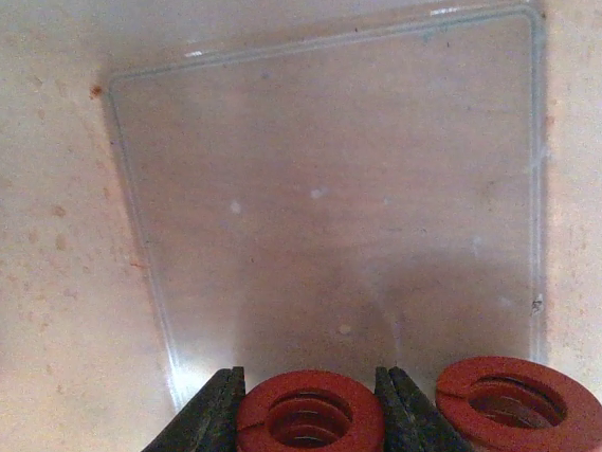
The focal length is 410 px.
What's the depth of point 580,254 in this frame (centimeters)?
8.8

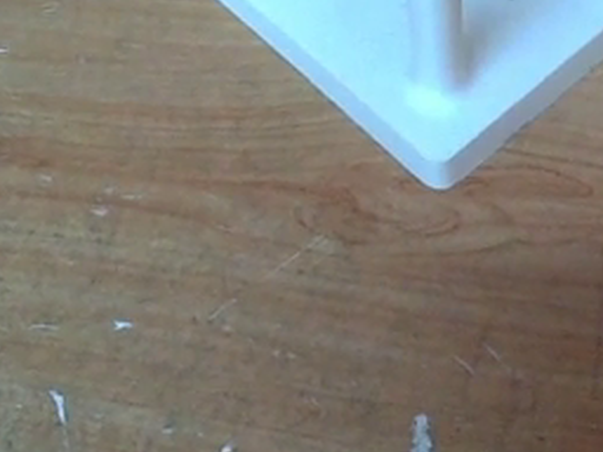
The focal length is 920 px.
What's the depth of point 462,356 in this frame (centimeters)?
23.2

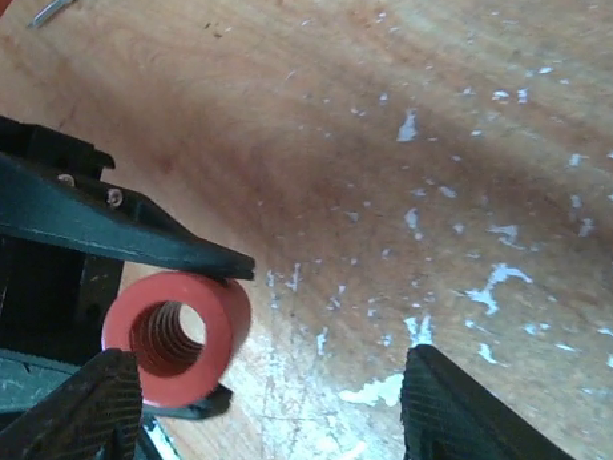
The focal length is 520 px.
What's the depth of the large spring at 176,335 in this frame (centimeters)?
13.5

